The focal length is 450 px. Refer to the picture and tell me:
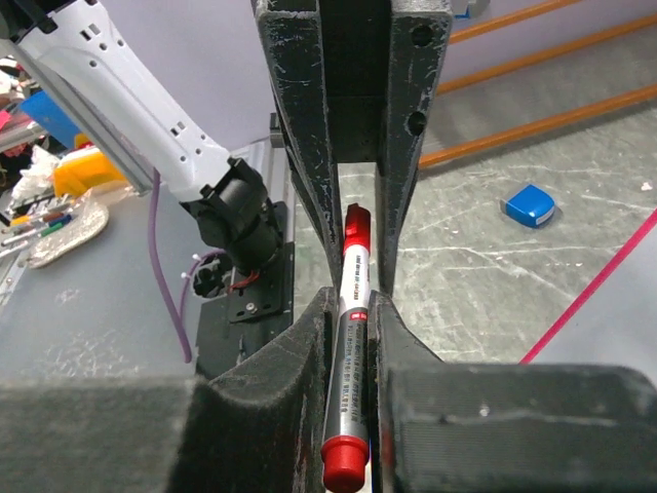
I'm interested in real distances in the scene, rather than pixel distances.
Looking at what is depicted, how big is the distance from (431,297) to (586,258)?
0.553ft

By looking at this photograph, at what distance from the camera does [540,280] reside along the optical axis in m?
0.445

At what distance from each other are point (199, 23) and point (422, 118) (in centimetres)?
62.4

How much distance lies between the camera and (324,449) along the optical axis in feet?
0.317

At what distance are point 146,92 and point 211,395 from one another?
0.455m

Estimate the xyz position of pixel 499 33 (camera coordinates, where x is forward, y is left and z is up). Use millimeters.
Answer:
(663, -266, 332)

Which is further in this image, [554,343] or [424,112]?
[554,343]

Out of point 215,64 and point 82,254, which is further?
point 82,254

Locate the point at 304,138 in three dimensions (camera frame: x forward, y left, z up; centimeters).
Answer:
(17.7, 0.9, 4.3)

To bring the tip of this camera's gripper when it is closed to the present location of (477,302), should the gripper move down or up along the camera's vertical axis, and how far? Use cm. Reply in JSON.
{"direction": "down", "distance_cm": 4.1}

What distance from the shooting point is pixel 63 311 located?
70.2 centimetres

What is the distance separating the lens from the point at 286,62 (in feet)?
0.523

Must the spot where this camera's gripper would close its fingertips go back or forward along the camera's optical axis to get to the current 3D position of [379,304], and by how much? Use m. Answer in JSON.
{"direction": "back", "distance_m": 0.021}

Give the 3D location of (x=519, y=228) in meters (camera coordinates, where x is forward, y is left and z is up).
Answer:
(0.498, -0.224, 0.021)

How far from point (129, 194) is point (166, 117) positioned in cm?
45.9

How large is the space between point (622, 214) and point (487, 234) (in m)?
0.148

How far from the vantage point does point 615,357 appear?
24.5 cm

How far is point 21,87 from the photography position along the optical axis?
4.346ft

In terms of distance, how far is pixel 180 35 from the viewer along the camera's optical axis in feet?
2.279

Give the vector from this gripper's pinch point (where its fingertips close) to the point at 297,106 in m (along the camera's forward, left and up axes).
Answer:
(0.020, 0.022, 0.071)

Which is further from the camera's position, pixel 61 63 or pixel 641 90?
pixel 641 90

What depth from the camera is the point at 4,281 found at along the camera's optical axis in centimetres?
81.7

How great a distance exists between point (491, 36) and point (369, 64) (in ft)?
1.981

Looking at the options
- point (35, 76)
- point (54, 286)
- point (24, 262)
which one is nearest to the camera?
point (35, 76)

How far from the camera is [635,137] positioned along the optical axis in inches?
20.46

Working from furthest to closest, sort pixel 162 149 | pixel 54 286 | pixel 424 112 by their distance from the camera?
pixel 54 286 > pixel 162 149 > pixel 424 112

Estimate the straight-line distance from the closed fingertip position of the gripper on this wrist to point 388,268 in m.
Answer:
0.047
